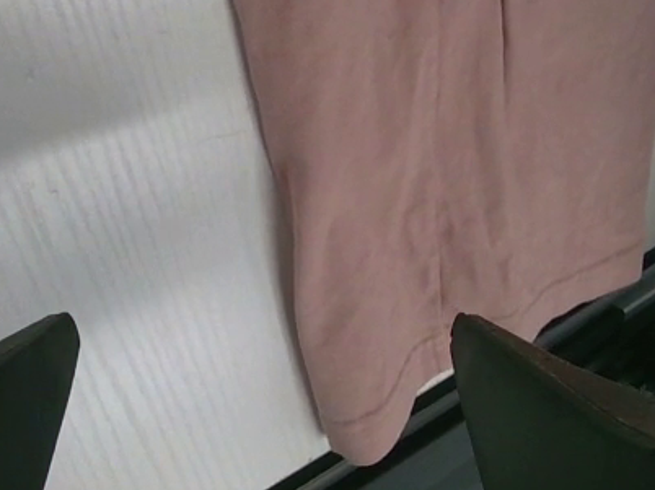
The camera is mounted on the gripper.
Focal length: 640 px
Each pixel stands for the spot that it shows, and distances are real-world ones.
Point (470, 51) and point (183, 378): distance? about 7 inches
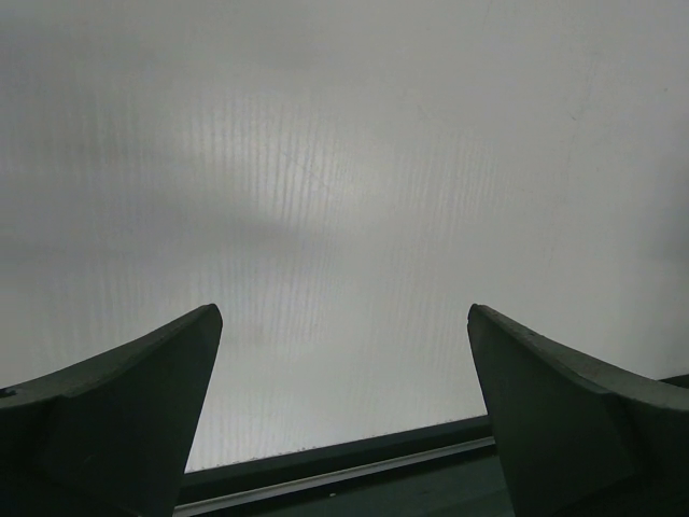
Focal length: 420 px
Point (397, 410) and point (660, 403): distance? about 9 inches
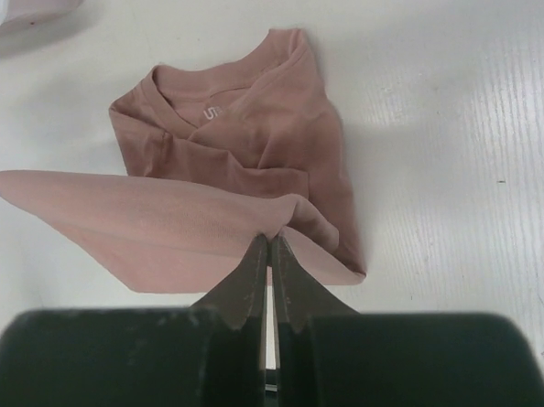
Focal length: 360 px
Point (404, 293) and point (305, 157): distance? about 6 inches
